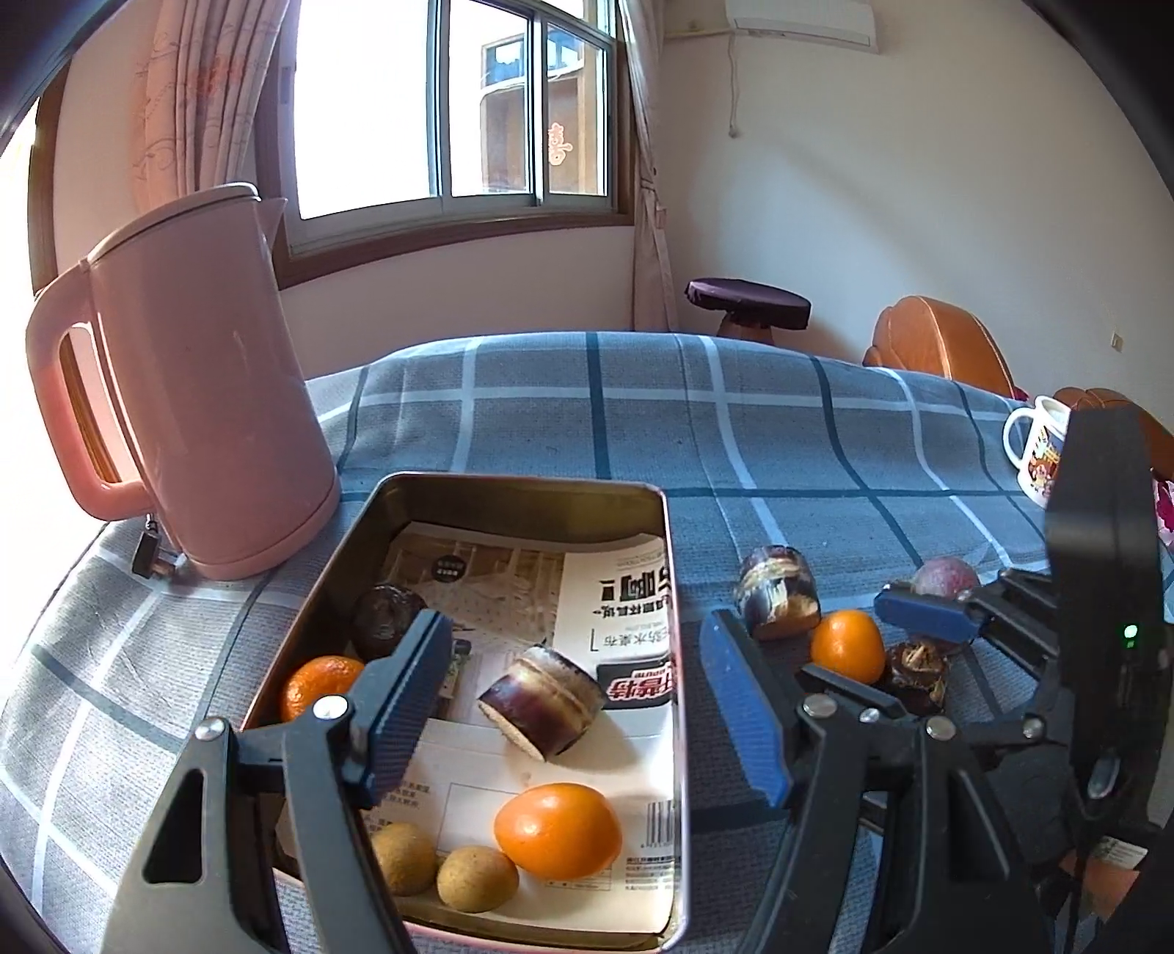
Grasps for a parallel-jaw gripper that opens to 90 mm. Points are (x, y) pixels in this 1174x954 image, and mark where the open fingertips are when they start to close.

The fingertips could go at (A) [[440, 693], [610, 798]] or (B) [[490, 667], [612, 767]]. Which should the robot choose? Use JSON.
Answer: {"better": "B", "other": "blocked"}

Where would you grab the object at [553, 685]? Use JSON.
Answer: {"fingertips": [[489, 679], [608, 759]]}

